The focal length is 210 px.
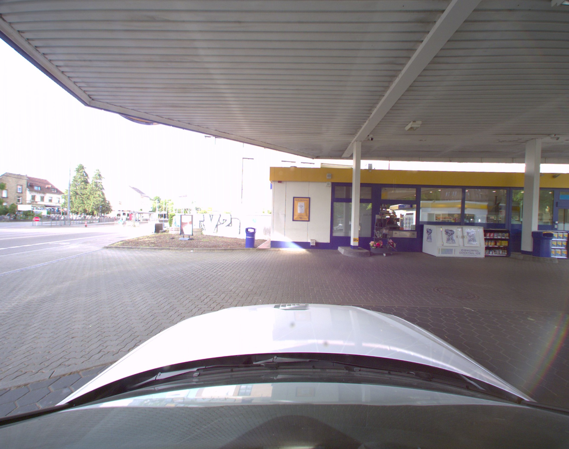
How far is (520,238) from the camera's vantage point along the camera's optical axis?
338 inches

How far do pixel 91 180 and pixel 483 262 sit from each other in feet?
285

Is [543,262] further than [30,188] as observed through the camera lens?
No

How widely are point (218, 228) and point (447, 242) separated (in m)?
15.0

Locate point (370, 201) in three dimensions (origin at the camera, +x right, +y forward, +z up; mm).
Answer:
(3595, 9286, 948)

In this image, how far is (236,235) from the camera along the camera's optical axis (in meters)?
16.0

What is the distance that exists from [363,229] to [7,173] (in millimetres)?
93419

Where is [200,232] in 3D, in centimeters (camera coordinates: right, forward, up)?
(-772, 1876, -78)

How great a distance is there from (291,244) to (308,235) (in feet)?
2.79

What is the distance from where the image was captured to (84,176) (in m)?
64.7

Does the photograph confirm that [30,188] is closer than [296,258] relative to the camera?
No

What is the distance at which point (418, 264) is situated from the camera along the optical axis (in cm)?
679

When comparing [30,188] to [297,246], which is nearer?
[297,246]

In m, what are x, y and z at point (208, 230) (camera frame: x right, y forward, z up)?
(-6.92, 18.33, -0.62)

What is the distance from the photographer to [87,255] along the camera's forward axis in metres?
9.35

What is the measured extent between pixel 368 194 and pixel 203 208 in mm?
34888

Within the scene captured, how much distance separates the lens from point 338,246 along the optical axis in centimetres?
926

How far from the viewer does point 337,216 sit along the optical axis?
30.9 ft

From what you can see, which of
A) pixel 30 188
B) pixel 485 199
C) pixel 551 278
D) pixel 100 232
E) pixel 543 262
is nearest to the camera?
pixel 551 278

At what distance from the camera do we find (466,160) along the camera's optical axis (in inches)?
417

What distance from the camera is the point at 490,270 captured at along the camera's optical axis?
635 centimetres

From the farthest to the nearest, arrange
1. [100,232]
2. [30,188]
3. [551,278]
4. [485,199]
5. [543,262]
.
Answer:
[30,188]
[100,232]
[485,199]
[543,262]
[551,278]

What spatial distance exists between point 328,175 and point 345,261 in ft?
12.7
